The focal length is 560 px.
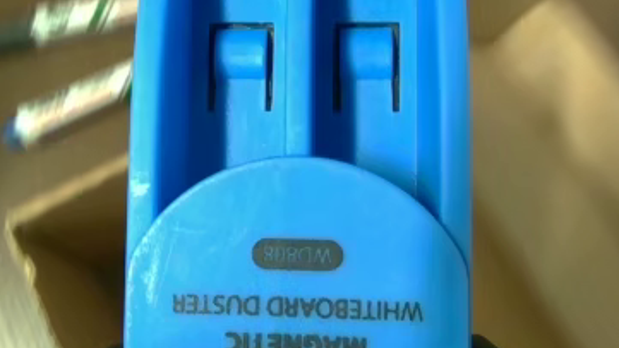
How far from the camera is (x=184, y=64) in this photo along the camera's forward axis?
0.315ft

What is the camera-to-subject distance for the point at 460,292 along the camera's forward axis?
8.1 cm

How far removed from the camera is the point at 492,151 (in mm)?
301

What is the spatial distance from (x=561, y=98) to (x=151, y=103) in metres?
0.26

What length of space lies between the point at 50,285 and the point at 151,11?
0.402ft

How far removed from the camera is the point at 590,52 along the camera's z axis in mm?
274

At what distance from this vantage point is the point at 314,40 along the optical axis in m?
0.10

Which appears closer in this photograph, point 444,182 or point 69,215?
point 444,182

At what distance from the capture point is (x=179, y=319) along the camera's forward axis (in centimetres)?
8.0

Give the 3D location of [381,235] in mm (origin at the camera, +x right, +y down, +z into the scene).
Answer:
(10, 9, 81)

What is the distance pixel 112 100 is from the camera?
0.28 metres

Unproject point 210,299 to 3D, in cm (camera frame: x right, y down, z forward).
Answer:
(-1.4, 1.8, 8.0)

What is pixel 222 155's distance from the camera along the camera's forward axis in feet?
0.31

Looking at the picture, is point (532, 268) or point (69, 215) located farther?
point (532, 268)

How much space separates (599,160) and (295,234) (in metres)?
0.27

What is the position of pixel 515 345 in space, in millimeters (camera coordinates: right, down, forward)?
(99, 83, 269)

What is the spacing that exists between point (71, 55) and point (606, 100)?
0.28m

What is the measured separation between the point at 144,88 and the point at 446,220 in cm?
5.2

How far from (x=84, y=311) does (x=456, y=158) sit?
0.17 m

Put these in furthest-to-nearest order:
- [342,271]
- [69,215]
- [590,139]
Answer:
1. [590,139]
2. [69,215]
3. [342,271]

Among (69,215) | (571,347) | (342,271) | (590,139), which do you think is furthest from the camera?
(590,139)

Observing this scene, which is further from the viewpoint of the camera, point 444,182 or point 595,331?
point 595,331

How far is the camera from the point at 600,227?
0.970ft
